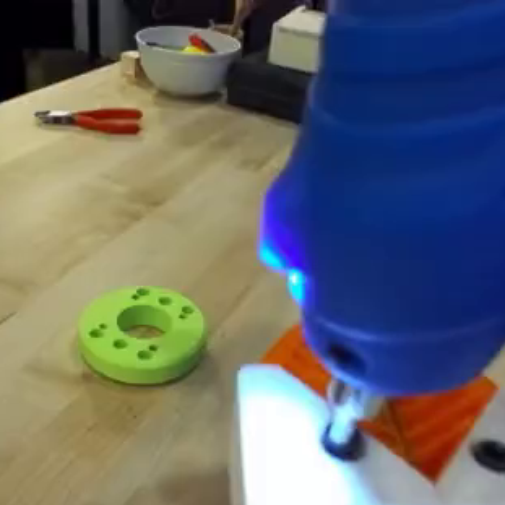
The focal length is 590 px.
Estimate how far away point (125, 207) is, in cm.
58.5
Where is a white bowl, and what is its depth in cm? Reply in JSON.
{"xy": [187, 73], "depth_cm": 81.9}
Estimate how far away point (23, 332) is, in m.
0.424
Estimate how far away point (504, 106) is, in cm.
8.3
